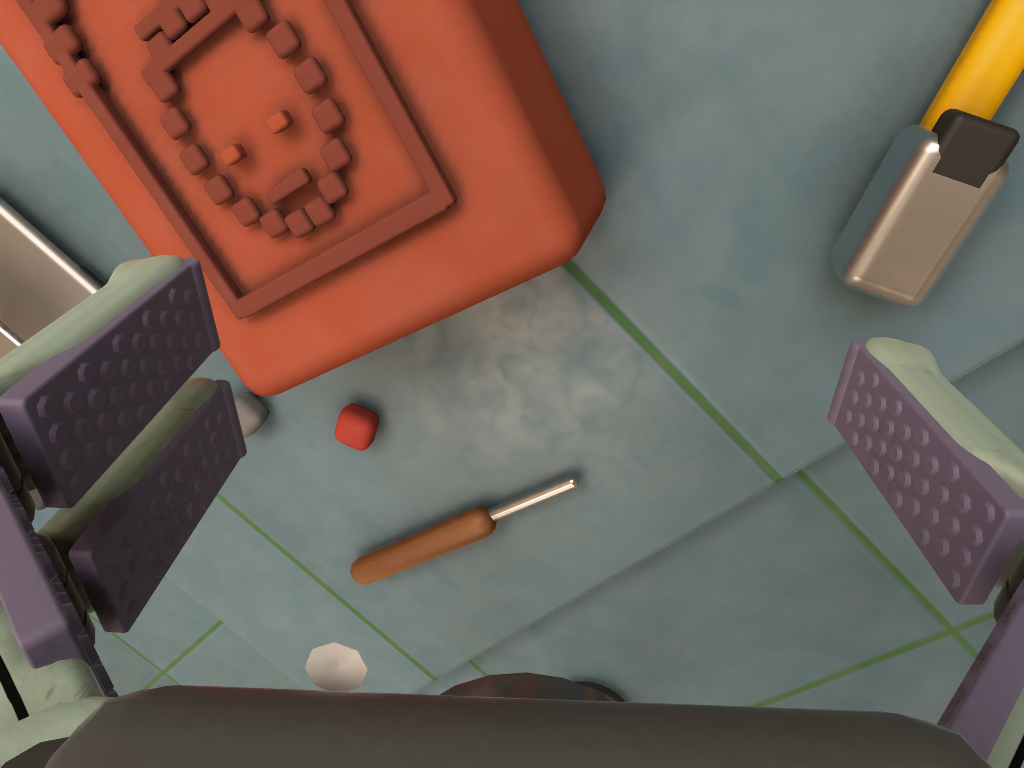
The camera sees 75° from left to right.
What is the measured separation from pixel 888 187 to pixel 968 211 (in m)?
0.041

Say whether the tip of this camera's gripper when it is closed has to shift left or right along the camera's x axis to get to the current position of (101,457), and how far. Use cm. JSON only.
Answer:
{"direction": "left", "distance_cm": 6.3}

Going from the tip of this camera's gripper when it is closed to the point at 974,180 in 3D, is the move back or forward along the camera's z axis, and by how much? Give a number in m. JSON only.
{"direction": "forward", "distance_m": 0.212}

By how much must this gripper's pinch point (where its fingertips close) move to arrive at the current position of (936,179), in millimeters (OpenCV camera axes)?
(218, -104, 216)

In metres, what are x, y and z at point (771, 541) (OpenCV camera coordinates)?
(0.237, 0.144, 0.613)

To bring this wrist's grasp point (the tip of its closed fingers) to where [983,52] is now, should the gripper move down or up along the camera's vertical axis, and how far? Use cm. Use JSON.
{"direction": "up", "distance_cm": 17.0}

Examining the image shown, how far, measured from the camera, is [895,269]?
0.374 m

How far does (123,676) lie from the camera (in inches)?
40.13

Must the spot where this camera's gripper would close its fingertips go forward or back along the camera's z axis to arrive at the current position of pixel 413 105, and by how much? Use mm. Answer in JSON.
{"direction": "forward", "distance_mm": 202}

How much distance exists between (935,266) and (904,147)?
0.067 meters

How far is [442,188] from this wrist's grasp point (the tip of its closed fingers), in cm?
23.2

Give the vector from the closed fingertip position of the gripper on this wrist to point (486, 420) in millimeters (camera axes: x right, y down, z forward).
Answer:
(-25, 34, 438)

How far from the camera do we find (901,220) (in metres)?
0.362

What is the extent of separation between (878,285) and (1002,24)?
14.0 centimetres

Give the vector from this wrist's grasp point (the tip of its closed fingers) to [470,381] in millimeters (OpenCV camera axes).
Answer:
(-38, 1, 424)

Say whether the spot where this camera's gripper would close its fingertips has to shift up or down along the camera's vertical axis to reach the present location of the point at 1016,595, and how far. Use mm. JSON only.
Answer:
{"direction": "down", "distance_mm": 27}

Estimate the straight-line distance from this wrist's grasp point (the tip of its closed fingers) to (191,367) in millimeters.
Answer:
62

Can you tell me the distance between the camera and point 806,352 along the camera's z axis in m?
0.474

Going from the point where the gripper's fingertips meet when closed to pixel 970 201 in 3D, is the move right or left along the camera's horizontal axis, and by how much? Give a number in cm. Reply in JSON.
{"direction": "right", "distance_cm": 23.6}

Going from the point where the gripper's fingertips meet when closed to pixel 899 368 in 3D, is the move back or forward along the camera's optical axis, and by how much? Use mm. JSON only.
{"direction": "back", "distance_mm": 17}
